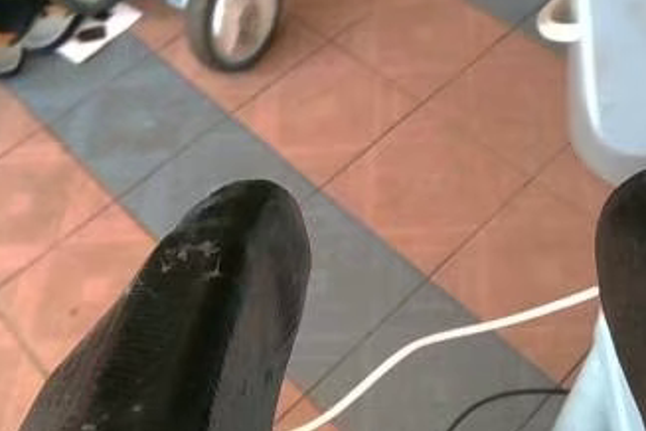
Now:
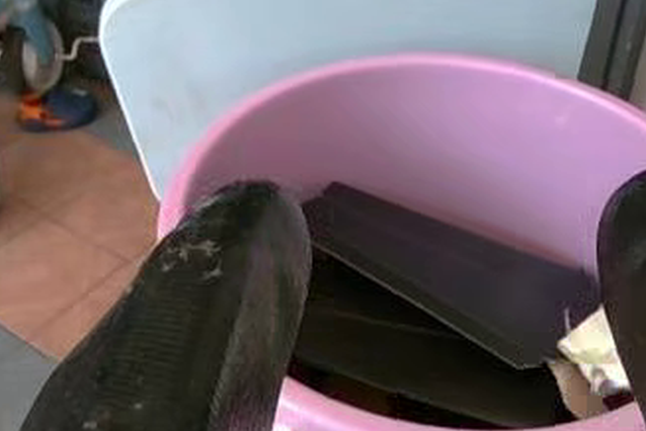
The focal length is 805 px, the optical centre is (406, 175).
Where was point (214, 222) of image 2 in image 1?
on the gripper
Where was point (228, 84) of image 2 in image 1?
out of view
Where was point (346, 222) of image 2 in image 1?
out of view
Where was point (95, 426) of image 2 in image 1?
on the gripper
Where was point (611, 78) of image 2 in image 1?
out of view
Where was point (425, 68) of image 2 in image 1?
out of view
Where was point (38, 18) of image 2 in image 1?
out of view
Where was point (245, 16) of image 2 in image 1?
out of view
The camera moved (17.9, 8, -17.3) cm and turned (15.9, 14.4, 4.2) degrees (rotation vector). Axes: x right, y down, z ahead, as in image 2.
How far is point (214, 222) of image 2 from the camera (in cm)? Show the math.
Match in image 1: it moves with the camera, so can't triangulate
Estimated depth ≈ 8.1 cm
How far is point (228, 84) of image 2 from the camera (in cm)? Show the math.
Match in image 1: out of view, so can't triangulate
Estimated depth ≈ 58.1 cm
